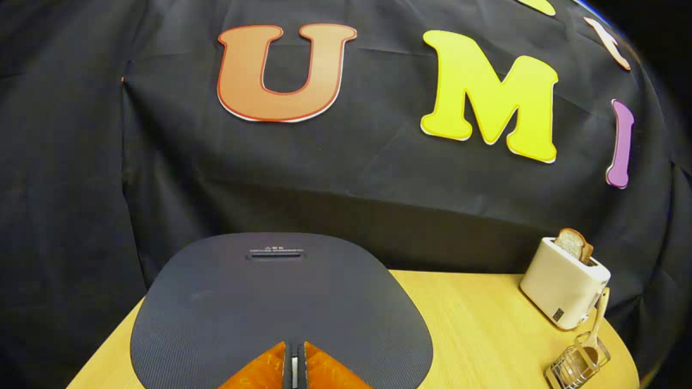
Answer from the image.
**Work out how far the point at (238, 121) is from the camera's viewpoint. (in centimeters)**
53.5 cm

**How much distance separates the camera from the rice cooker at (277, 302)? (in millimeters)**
175 mm

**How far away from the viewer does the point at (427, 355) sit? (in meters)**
0.140 m

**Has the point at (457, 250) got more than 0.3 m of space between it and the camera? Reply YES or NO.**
YES

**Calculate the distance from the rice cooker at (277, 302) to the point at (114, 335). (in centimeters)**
34.1 cm

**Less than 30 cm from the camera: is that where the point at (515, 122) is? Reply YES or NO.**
NO

